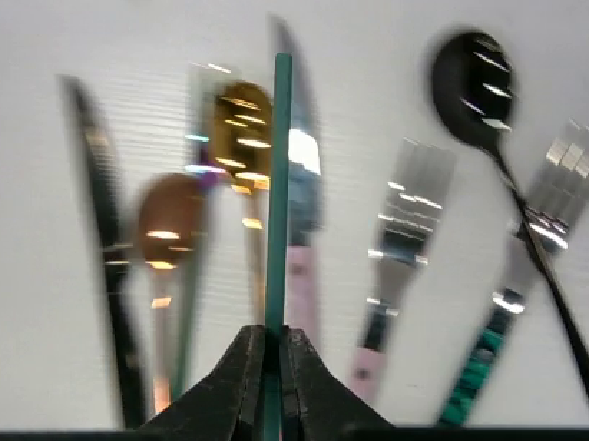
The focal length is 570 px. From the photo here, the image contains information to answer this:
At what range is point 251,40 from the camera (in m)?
0.308

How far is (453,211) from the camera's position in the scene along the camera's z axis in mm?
278

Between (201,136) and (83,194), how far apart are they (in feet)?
0.246

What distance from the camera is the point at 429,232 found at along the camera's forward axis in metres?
0.279

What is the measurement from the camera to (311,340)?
11.02 inches

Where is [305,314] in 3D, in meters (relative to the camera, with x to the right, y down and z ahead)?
(0.006, 0.047, 0.281)

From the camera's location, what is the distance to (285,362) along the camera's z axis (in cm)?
11.6

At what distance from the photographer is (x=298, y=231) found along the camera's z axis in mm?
288

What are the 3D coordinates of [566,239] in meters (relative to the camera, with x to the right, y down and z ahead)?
(0.127, 0.009, 0.268)

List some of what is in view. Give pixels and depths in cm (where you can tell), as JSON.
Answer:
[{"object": "slim teal utensil", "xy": [278, 178]}, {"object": "black knife", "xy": [103, 235], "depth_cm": 30.8}, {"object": "black spoon", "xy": [473, 70], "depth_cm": 26.7}]

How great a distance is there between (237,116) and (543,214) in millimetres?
153

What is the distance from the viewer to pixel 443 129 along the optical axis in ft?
0.932

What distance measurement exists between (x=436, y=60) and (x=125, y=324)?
0.677ft

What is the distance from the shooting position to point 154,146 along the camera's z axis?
311 mm

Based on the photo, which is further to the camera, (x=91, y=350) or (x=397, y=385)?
(x=91, y=350)

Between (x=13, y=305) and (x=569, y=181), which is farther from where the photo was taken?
(x=13, y=305)

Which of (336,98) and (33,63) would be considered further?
(33,63)

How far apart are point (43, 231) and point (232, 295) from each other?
11.8 cm
